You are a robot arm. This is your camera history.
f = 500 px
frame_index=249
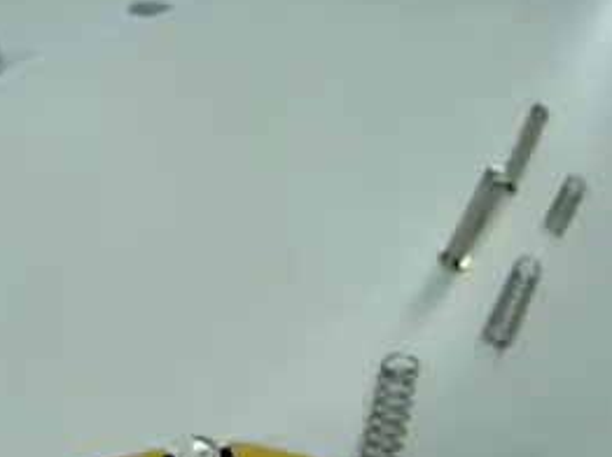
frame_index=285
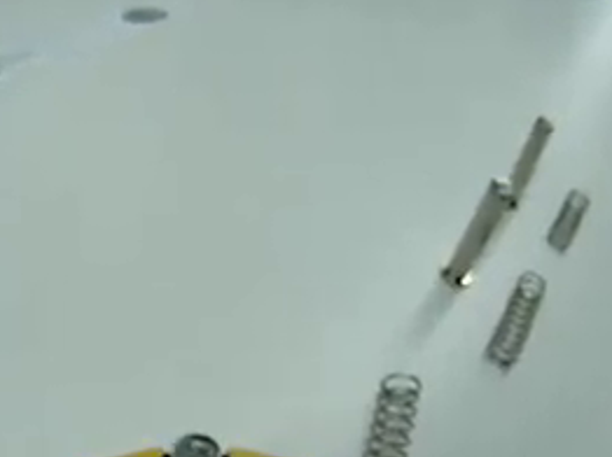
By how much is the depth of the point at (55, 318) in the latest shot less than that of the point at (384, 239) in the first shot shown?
7.2cm
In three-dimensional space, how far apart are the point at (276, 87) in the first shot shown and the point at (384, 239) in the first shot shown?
14.5cm
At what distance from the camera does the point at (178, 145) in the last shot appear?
27.2cm
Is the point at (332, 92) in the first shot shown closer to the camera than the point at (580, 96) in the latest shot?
Yes
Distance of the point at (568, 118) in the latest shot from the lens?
40.5cm
